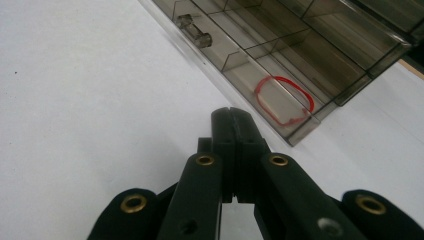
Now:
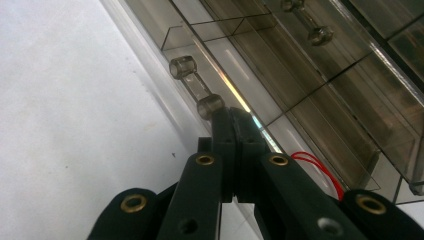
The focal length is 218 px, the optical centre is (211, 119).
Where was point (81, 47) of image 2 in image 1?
[146, 14]
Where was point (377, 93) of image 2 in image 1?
[331, 14]
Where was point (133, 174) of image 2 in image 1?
[182, 69]
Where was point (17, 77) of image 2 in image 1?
[119, 26]
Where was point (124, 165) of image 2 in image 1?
[177, 64]
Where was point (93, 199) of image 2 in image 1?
[163, 75]
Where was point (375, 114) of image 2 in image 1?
[333, 28]
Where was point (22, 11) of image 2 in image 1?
out of view
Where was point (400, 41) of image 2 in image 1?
out of view
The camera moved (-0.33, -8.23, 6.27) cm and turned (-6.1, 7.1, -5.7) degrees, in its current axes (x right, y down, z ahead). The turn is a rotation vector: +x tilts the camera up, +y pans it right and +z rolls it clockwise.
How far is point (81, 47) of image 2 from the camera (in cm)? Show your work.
Match in image 1: (146, 14)
Lens distortion: small
Corrected for the turn = (146, 14) rotated by (6.1, -7.1, 5.7) degrees = (123, -30)
Disparity in y = -30 − 47 = -77 px
Pixels from centre = -30 − 119 = -149 px
Depth = (focal length × move down − pixels from centre × move ahead) ÷ disparity = (218 × (-8.23) − (-149) × 6.27) ÷ (-77) = (-1794.14 − (-934.23)) ÷ (-77) = -859.91 ÷ (-77) = 11.2 cm
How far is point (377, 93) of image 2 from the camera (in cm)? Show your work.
Match in image 1: (331, 14)
Lens distortion: small
Corrected for the turn = (331, 14) rotated by (6.1, -7.1, 5.7) degrees = (314, 3)
Disparity in y = 3 − 93 = -90 px
Pixels from centre = 3 − 119 = -116 px
Depth = (focal length × move down − pixels from centre × move ahead) ÷ disparity = (218 × (-8.23) − (-116) × 6.27) ÷ (-90) = (-1794.14 − (-727.32)) ÷ (-90) = -1066.82 ÷ (-90) = 11.9 cm
